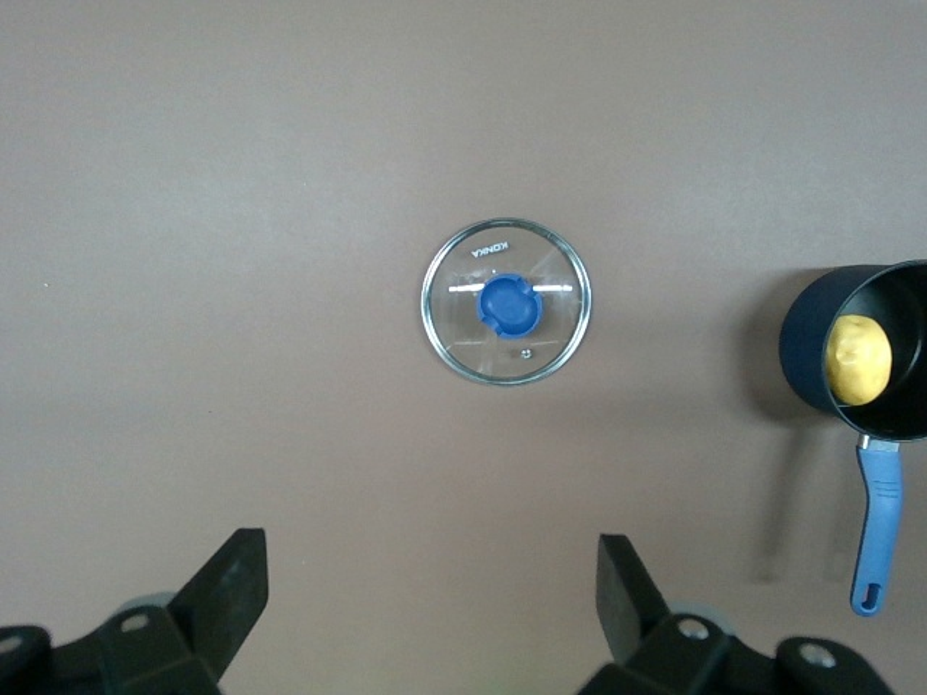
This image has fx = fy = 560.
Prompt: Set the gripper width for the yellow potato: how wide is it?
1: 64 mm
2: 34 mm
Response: 1

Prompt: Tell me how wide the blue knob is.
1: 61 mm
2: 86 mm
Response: 1

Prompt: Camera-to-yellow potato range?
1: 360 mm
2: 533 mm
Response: 2

